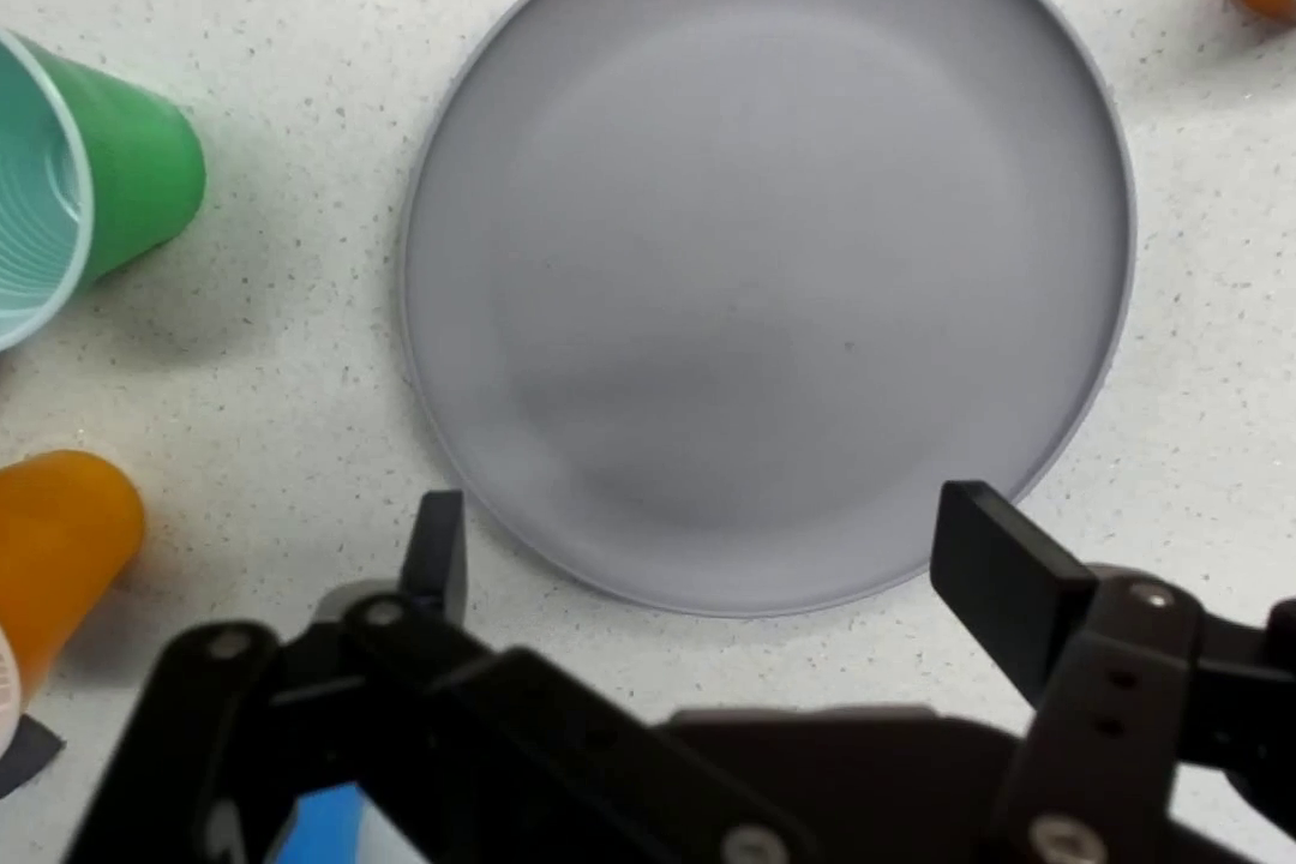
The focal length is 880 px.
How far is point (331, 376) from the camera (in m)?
0.353
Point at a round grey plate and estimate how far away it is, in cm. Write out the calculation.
Pixel: (768, 301)
Endpoints: (399, 309), (1127, 309)
Size in the image = 1127 - 399 = 728 px
True size ≈ 26.8 cm
Depth = focal length × true size / size in the image = 880 × 26.8 / 728 = 32.4 cm
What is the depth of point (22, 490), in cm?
31.7
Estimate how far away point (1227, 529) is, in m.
0.361
